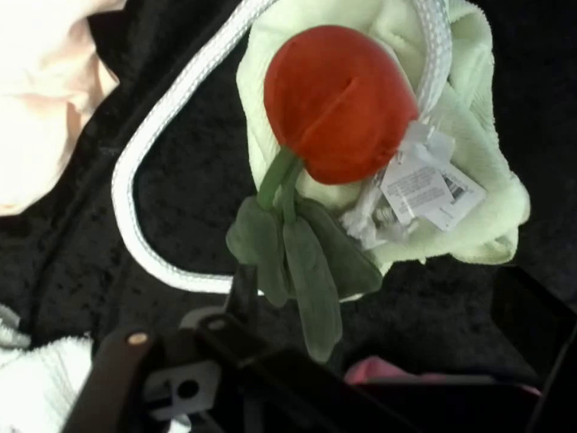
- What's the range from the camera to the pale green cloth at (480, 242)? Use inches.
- 10 inches, roughly.
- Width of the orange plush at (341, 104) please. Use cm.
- Close to 8 centimetres.
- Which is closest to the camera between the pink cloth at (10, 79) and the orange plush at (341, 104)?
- The orange plush, I think.
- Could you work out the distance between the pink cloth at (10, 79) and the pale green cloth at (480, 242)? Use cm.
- The distance is about 29 centimetres.
